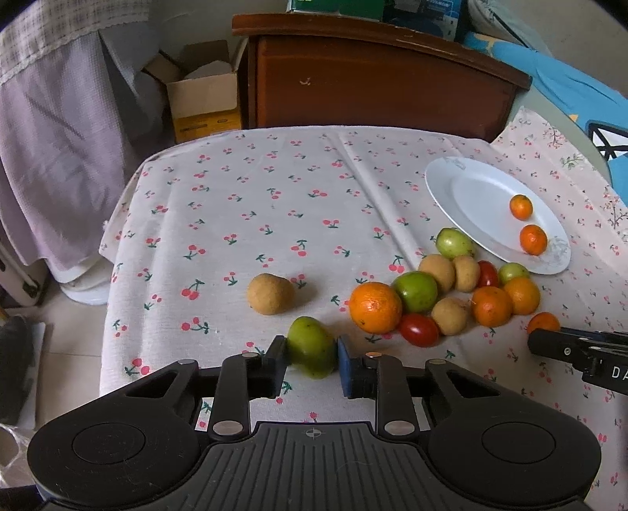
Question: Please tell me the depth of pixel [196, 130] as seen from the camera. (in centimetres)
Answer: 46.6 cm

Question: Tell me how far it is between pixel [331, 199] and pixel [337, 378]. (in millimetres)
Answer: 174 mm

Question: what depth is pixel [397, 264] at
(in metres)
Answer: 0.226 m

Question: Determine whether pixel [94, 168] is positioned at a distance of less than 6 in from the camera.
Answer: no

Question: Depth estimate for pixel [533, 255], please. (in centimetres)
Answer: 24.0 cm

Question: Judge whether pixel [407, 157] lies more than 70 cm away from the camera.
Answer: no

